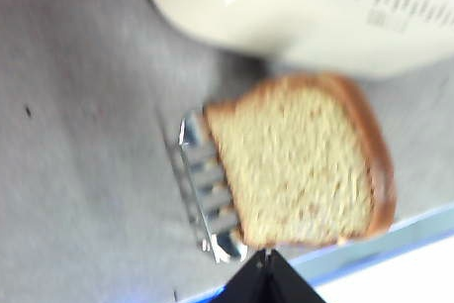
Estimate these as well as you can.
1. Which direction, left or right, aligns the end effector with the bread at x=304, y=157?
right
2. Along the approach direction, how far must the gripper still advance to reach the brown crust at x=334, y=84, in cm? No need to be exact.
16
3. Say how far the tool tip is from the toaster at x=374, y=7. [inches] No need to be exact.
8
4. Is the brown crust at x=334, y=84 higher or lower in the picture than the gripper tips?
Higher.
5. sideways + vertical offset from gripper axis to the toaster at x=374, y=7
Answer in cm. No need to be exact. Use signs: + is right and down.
[6, -7]
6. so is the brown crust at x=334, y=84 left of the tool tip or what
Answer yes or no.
No.
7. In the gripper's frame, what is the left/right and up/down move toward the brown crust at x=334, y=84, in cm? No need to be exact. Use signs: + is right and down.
[4, -3]
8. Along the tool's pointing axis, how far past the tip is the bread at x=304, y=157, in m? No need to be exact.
0.16
